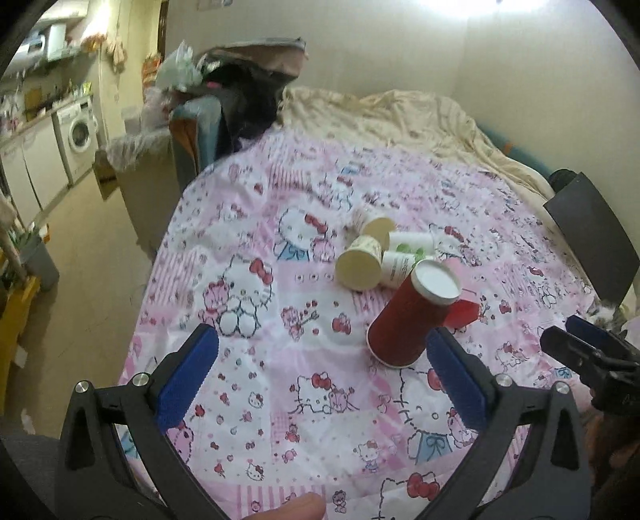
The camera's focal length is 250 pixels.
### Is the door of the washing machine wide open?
No, the door of the washing machine is closed.

### Depth to pixel <163, 218>, please. Use cm.
71.4

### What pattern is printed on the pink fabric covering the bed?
Cartoon cats with bows

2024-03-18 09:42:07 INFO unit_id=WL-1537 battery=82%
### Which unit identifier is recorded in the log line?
WL-1537

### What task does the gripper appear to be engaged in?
Picking up or sorting cups

### Which is closer to the camera if you compare the cup at pixel <412, 314> and pixel <387, 293>?
cup at pixel <412, 314>

### Ranking pixel <145, 251> and pixel <158, 144> by distance from the camera, which comes out farther?
pixel <145, 251>

### Of pixel <385, 101> and pixel <392, 284>, which one is farther from the camera?
pixel <385, 101>

